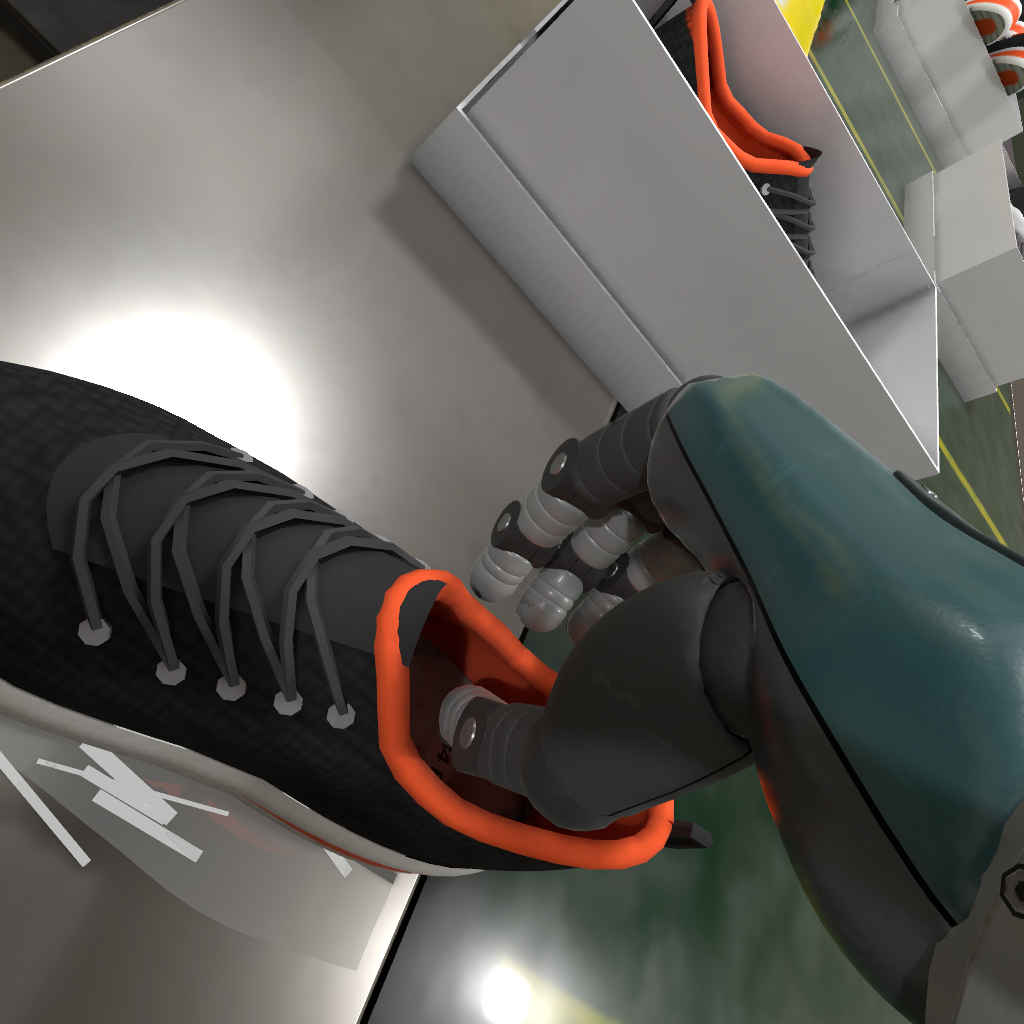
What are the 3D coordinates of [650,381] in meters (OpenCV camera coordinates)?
(0.072, -0.068, 0.373)

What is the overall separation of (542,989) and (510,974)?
17 millimetres

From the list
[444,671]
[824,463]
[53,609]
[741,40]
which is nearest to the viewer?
[824,463]

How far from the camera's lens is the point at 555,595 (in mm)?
202

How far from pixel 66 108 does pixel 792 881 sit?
18.38 inches

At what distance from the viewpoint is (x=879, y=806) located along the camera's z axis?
0.224ft

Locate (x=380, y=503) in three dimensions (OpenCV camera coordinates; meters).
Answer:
(-0.049, -0.003, 0.268)

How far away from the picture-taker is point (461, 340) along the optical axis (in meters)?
0.320

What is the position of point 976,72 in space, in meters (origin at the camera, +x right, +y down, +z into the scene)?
(0.742, -0.702, 1.141)

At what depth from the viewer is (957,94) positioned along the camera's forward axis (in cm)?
117.1

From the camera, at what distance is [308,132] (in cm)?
29.1

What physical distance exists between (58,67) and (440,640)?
219 mm

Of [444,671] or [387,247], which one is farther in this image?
[387,247]

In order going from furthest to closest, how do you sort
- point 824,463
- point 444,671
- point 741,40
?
point 741,40 → point 444,671 → point 824,463

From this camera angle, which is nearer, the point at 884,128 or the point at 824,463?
the point at 824,463

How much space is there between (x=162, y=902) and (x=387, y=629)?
11.3 cm

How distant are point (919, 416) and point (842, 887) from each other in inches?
15.00

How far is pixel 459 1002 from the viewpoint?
23.8 cm

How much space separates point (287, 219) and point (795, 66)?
30.5cm

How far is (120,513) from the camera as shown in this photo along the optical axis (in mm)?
142

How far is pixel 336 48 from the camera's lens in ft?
1.032

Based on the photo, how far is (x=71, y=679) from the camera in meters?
0.150

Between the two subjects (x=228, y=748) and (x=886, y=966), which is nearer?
(x=886, y=966)
